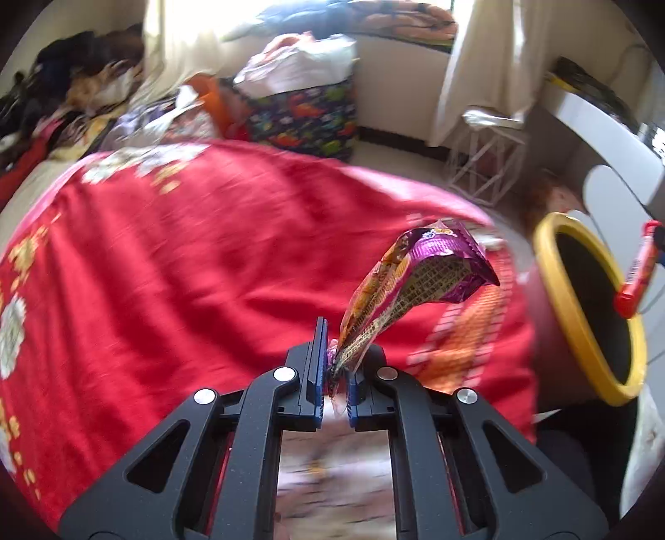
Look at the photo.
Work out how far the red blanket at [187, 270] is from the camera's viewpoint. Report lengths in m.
The camera sees the red blanket at [187, 270] at a depth of 0.171 m.
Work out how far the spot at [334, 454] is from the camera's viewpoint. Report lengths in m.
The camera sees the spot at [334, 454] at a depth of 0.114 m.
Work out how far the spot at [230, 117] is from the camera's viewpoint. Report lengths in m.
The camera sees the spot at [230, 117] at a depth of 1.251 m.
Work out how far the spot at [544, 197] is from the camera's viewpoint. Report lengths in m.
The camera sees the spot at [544, 197] at a depth of 0.862 m.
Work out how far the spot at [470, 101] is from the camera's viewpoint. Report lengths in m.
The camera sees the spot at [470, 101] at a depth of 0.874 m.
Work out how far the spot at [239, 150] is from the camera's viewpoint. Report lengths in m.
The camera sees the spot at [239, 150] at a depth of 0.272 m.
